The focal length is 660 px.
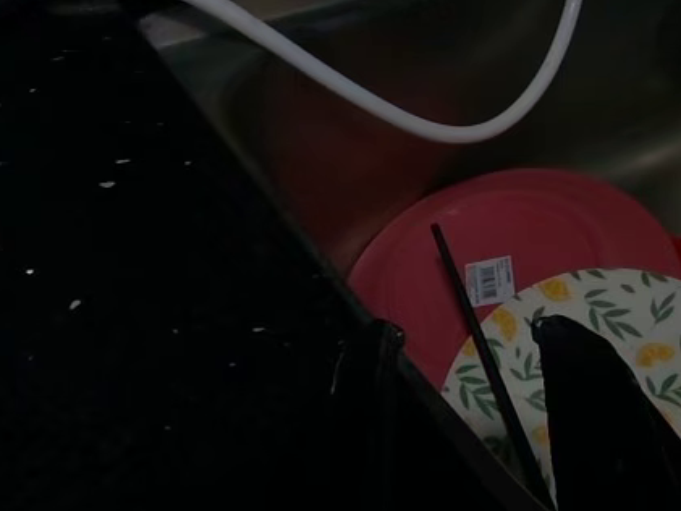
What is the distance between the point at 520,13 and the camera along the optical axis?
0.408 m

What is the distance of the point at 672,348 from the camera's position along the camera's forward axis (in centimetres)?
31.0

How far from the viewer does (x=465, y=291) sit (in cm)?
35.6

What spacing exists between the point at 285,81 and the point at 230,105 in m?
0.044

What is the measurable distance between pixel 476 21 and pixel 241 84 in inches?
6.53

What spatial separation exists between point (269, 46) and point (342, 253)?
0.156 metres

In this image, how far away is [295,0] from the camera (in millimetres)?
352

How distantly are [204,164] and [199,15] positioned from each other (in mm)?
166

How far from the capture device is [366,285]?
0.421m

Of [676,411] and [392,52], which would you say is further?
[392,52]

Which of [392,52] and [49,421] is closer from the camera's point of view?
[49,421]

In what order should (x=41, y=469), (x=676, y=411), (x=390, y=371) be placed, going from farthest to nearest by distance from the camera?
(x=676, y=411) → (x=41, y=469) → (x=390, y=371)

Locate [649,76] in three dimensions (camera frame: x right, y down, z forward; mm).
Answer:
(240, -139, 484)

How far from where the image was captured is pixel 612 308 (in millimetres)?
322

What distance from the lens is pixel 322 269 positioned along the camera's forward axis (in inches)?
6.37

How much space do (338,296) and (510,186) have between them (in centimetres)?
28.7

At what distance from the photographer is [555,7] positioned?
41.8 cm

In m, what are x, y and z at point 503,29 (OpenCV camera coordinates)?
(0.104, -0.145, 0.408)

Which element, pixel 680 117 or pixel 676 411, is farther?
pixel 680 117

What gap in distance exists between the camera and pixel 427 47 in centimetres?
39.0

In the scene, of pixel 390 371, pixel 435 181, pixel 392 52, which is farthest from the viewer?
pixel 435 181

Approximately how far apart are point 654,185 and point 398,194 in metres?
0.222

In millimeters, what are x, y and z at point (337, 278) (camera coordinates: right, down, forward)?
(-1, 6, 159)
